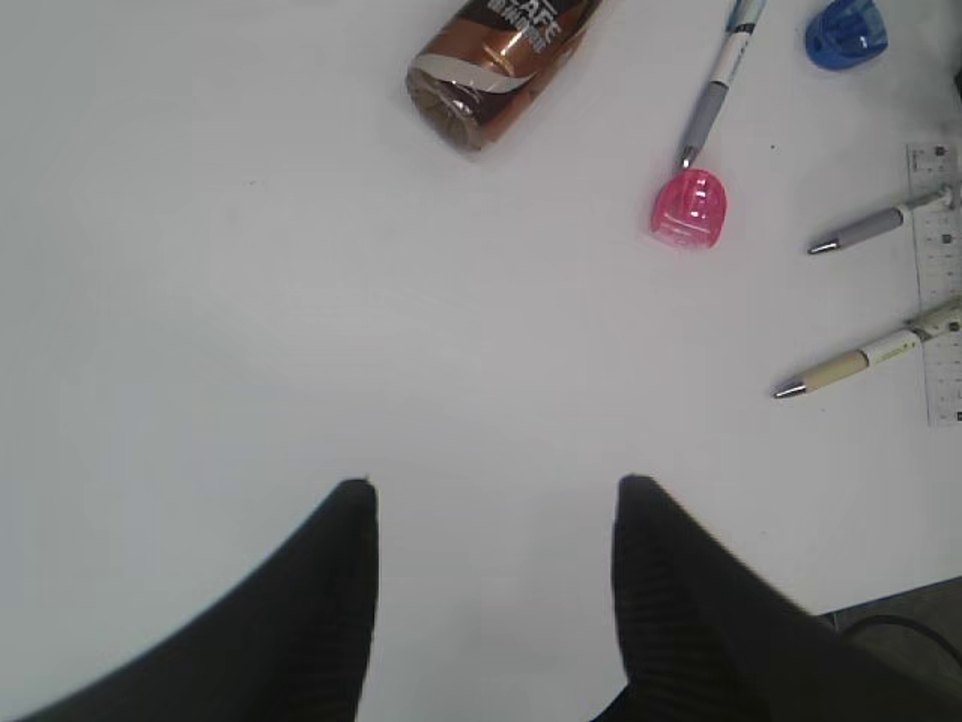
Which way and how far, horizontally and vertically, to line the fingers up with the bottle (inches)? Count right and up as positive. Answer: 0.2, 2.8
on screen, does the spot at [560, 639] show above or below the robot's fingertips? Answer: below
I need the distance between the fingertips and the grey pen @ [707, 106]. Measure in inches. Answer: 14.0
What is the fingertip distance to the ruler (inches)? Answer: 16.8
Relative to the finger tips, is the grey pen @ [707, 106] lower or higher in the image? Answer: higher
